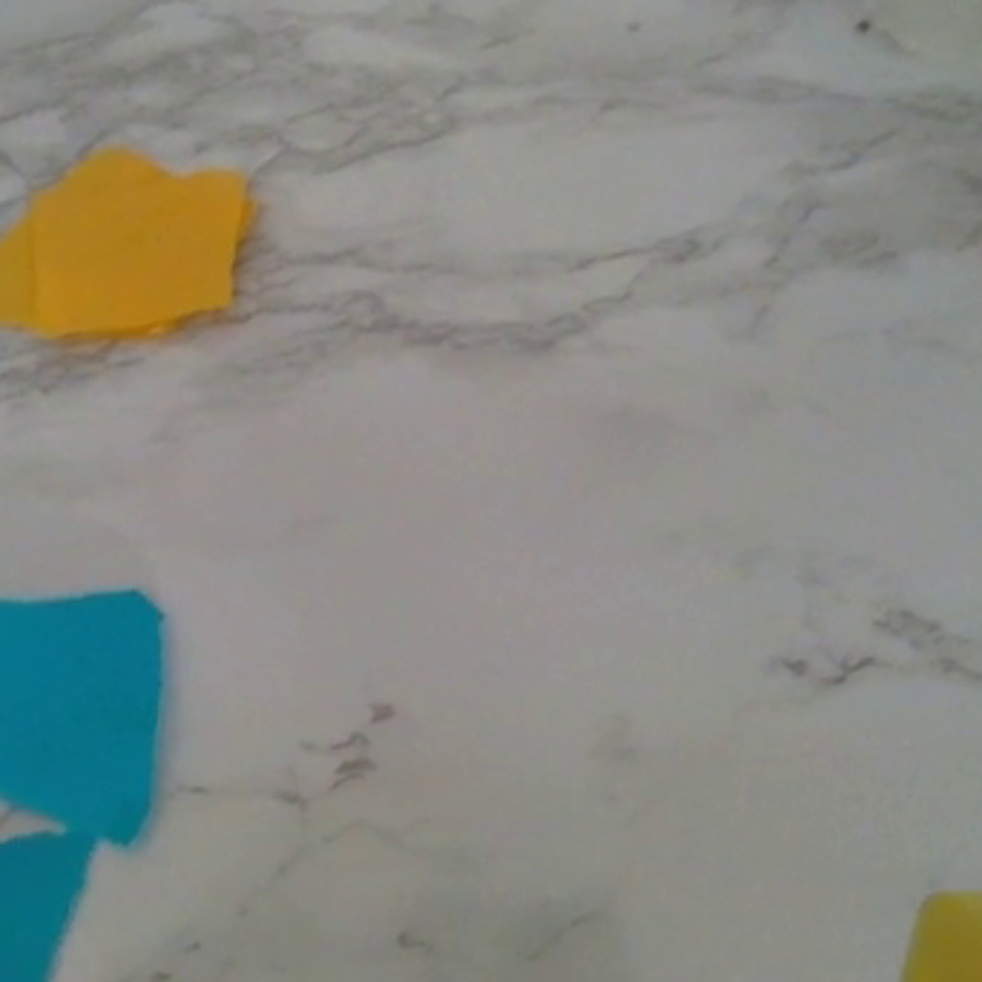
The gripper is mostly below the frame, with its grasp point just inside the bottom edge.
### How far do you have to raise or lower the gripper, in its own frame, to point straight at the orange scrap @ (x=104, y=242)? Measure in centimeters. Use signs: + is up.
2.0

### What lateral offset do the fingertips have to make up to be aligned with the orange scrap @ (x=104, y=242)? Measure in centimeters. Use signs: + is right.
-5.6

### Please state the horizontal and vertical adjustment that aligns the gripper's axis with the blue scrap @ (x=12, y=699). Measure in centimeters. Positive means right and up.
[-5.5, -3.3]

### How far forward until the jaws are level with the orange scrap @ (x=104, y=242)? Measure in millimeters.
186

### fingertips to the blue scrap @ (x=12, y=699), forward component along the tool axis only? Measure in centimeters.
8.3

